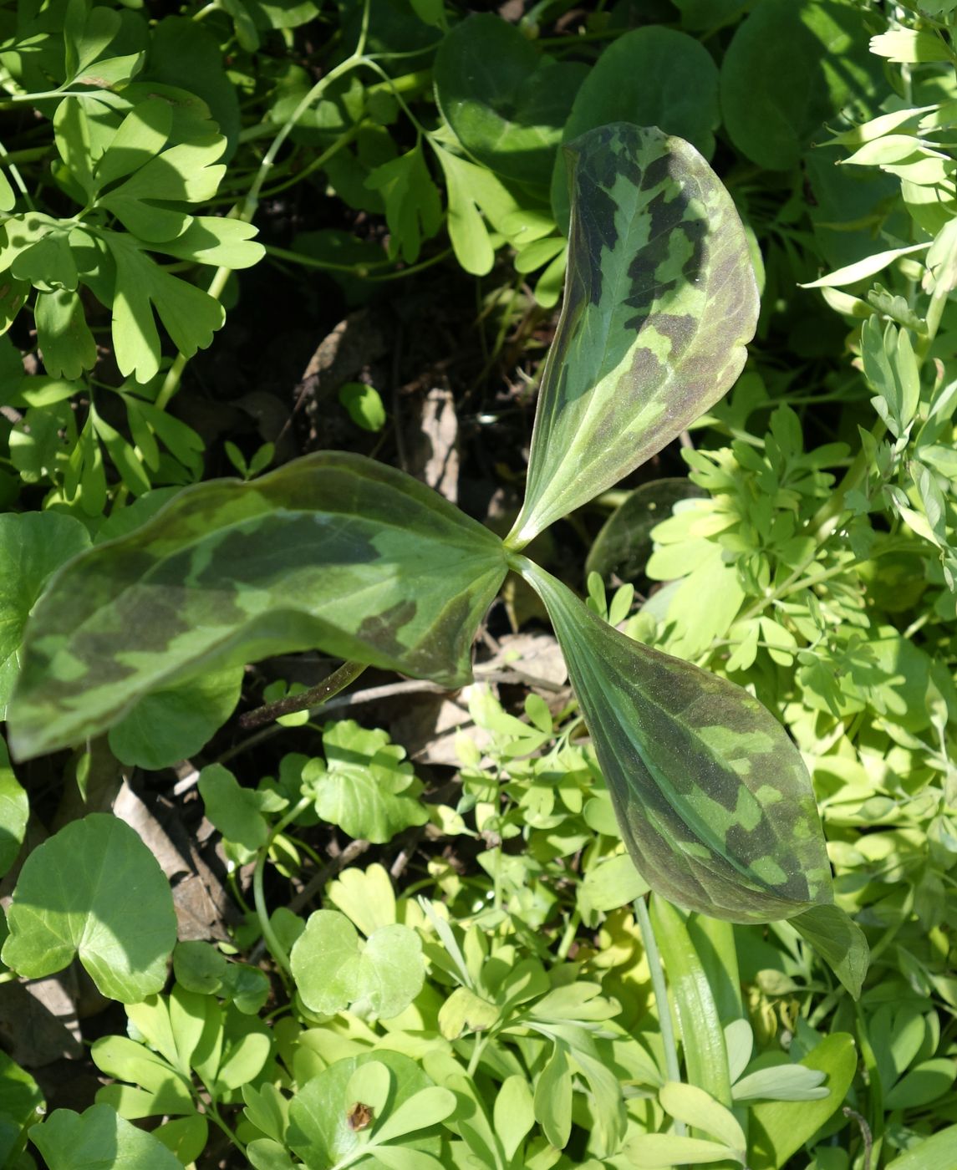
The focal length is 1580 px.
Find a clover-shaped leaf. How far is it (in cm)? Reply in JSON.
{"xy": [364, 784], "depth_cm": 44.1}
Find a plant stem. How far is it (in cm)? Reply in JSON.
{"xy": [660, 998], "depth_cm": 40.8}
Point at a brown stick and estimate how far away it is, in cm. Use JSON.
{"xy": [303, 698], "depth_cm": 37.1}
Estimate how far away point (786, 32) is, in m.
0.470
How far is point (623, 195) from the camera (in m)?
0.372
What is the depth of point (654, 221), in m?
0.371
